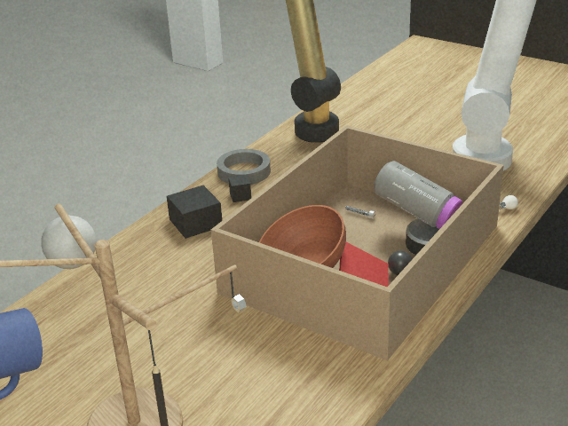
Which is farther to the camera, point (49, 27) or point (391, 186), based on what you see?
point (49, 27)

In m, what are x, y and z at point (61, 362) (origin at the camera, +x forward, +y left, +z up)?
(1.224, 0.317, -0.213)

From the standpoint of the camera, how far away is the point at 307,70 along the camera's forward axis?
5.603ft

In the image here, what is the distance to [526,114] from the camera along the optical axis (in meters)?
1.841

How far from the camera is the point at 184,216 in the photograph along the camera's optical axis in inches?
57.41

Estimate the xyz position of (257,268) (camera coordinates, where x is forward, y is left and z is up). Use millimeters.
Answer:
(1264, 39, -82)

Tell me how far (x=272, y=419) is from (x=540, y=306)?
1381 millimetres

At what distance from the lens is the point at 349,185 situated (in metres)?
1.607

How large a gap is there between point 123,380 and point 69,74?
2.961m

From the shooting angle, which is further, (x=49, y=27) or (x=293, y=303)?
(x=49, y=27)

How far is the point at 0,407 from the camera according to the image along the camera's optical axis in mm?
1151

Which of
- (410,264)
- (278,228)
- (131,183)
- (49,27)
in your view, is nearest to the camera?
(410,264)

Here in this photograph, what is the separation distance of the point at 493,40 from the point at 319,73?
358mm

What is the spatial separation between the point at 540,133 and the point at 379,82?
41.9 centimetres

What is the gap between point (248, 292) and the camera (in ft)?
4.268

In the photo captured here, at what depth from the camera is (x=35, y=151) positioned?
10.461 ft

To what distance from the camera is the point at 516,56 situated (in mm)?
1524
